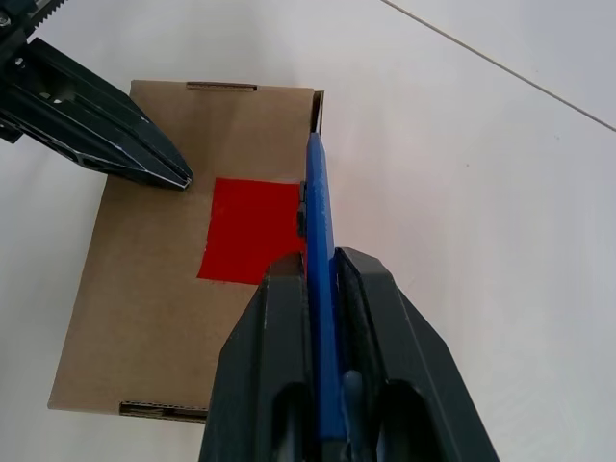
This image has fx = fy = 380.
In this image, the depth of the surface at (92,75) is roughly 14.2cm.
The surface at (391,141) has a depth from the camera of 23.9cm.
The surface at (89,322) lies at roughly 13.0cm from the camera.
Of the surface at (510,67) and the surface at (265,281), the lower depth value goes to the surface at (265,281).
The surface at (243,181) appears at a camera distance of 15.0cm.
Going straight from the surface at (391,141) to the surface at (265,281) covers 18.9cm.
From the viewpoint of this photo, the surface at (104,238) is 14.3cm away.
